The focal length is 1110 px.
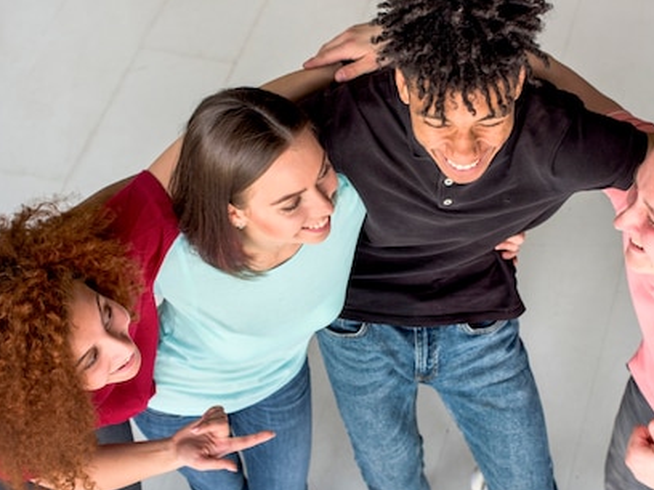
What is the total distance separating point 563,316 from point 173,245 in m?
1.22

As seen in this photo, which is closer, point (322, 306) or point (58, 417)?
point (58, 417)

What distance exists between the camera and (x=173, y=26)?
3.39m

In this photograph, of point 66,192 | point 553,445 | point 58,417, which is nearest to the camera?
point 58,417

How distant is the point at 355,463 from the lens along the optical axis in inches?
104

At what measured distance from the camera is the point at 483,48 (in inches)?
64.3

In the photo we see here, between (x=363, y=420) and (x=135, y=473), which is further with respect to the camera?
(x=363, y=420)

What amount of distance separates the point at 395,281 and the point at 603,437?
0.80 m

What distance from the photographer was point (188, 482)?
245 cm

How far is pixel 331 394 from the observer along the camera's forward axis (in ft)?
8.98

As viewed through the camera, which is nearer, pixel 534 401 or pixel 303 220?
pixel 303 220

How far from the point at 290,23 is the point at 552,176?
1632 mm

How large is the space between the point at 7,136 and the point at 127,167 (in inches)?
15.8

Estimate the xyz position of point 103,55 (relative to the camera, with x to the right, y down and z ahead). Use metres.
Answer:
(-0.67, -0.57, 3.37)

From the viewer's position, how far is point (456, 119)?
66.6 inches

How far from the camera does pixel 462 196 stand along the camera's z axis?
6.25 feet

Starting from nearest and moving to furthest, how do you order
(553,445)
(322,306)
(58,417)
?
(58,417), (322,306), (553,445)

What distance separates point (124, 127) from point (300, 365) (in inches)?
51.1

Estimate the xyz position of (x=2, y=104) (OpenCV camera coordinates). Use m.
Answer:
(-0.96, -0.42, 3.33)

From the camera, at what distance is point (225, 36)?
334 cm

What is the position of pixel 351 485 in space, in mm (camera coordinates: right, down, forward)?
(59, 569, 2607)

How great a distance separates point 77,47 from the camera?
3.41m

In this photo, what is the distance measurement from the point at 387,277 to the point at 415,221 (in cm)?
18
